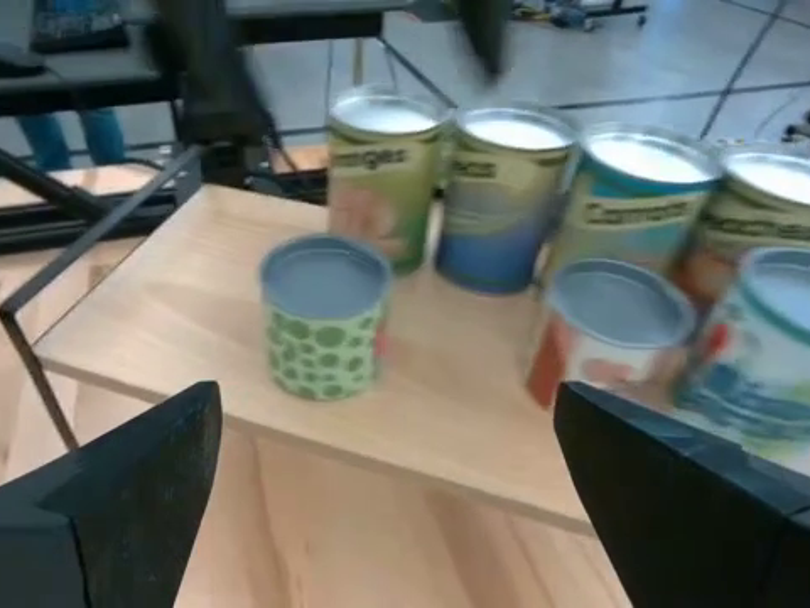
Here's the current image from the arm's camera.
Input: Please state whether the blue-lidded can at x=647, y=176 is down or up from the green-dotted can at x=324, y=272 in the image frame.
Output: up
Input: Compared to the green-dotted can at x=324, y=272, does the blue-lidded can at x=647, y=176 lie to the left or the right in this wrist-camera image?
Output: right
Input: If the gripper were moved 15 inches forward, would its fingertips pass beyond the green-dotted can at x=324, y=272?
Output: Yes
